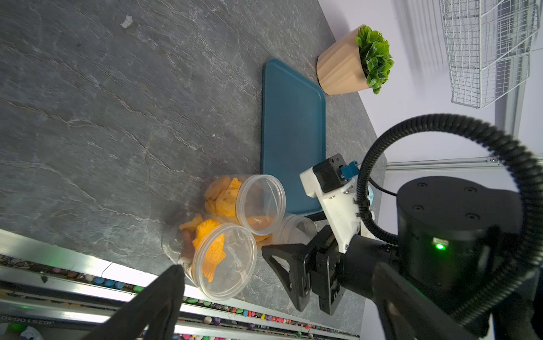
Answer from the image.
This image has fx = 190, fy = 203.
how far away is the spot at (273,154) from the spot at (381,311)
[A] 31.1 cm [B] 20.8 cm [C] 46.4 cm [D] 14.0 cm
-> [A]
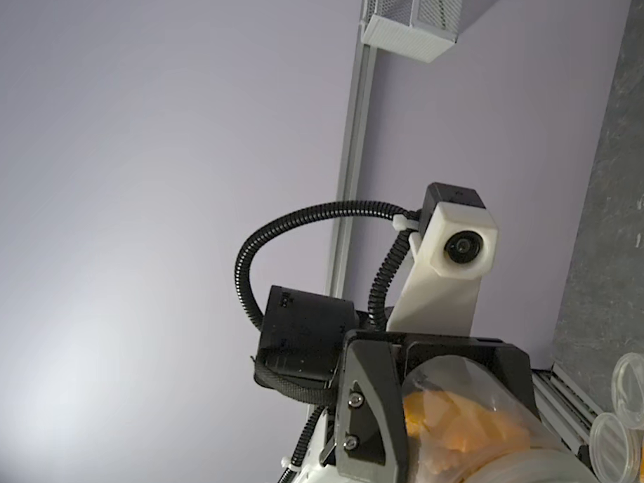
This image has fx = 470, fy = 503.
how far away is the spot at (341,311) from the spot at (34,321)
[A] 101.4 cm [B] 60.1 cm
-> [B]
